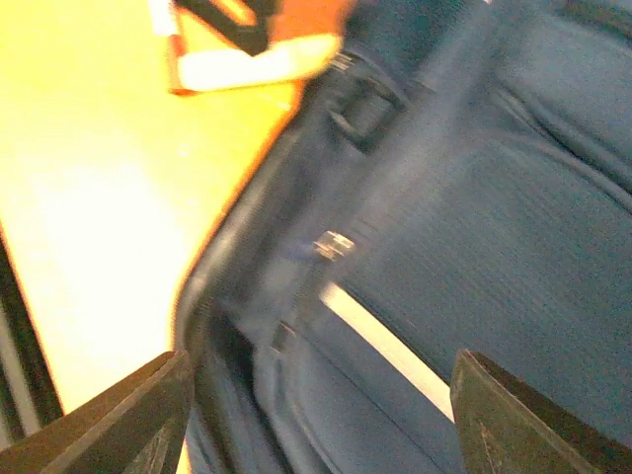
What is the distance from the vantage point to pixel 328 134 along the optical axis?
20.9 cm

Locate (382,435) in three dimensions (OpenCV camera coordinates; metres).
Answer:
(0.027, 0.082, 0.157)

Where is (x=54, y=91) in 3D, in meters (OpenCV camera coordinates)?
(-0.177, -0.098, 0.259)

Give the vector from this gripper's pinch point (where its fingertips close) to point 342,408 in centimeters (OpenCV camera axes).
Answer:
(0.9, 3.7, 6.4)

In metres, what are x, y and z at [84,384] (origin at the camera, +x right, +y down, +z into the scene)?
(-0.139, 0.089, 0.230)

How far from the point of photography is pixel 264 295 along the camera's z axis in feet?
0.63

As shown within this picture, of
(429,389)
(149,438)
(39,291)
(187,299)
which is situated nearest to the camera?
(149,438)

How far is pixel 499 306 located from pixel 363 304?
0.06 meters

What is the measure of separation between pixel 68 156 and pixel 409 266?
23.0 centimetres

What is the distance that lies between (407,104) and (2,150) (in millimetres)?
261

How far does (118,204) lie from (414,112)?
189 mm

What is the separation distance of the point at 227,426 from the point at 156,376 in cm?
10.9

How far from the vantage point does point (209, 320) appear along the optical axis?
18.5 cm

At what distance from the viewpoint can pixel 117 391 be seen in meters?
0.07

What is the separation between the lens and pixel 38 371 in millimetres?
231

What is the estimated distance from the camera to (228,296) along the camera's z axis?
19.2 cm

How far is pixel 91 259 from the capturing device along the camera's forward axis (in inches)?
9.52

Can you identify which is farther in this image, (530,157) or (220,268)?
(220,268)

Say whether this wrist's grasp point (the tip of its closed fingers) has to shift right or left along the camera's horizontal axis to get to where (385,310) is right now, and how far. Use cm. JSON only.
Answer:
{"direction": "right", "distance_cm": 2.8}

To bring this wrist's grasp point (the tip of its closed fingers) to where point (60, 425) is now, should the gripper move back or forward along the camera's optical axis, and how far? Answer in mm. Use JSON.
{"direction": "back", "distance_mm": 35}

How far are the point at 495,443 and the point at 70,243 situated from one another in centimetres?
25.8

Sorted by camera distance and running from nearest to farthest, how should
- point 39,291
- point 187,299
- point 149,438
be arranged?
1. point 149,438
2. point 187,299
3. point 39,291

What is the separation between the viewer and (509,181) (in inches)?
6.59

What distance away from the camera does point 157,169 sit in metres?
0.25

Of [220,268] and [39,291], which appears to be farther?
[39,291]

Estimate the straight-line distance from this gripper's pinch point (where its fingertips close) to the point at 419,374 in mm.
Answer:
79

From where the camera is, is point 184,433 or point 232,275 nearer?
point 184,433
